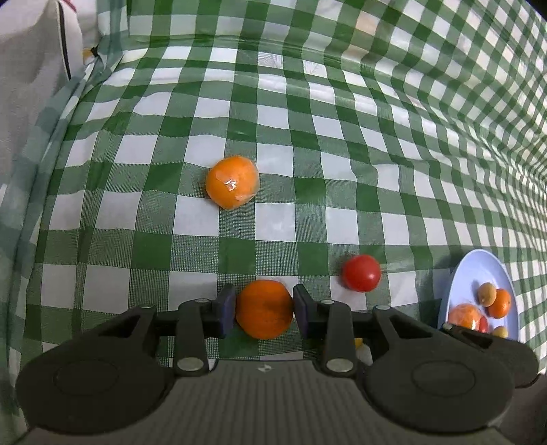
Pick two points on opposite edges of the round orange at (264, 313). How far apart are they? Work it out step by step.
True size ≈ 3.6 cm
Opposite edges: (264, 279), (264, 340)
Size in pixels = 340 - 279 = 61 px
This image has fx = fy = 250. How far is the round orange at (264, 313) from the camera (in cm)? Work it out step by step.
Distance from the camera = focal length · true size / size in pixels = 250 · 3.6 / 61 = 14.8 cm
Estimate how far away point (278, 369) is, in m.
0.058
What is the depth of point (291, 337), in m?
0.162
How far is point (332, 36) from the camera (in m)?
0.265
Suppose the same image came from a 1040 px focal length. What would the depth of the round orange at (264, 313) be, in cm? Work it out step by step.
Distance from the camera = focal length · true size / size in pixels = 1040 · 3.6 / 61 = 61.4 cm
